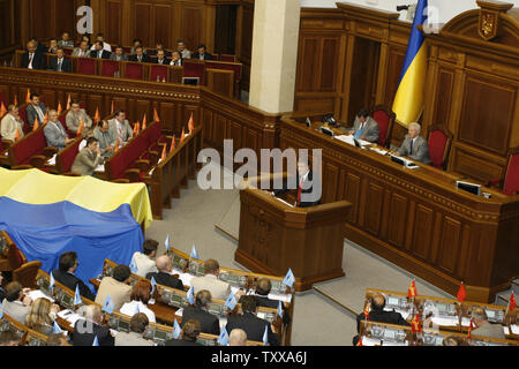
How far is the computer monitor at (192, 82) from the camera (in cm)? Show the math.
Edges: (182, 81), (199, 81)
Actual span ≈ 33.1 cm
Span in pixels = 199 - 182 = 17 px
Focal length ≈ 750 px
Depth = focal length · actual span / span in pixels = 750 · 33.1 / 17 = 1460.3 cm
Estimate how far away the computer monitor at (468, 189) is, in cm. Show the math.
Edges: (455, 183), (481, 191)
Actual span ≈ 30.6 cm
Span in pixels = √((481 - 455)² + (191 - 183)²) = 27 px
Depth = focal length · actual span / span in pixels = 750 · 30.6 / 27 = 850.0 cm
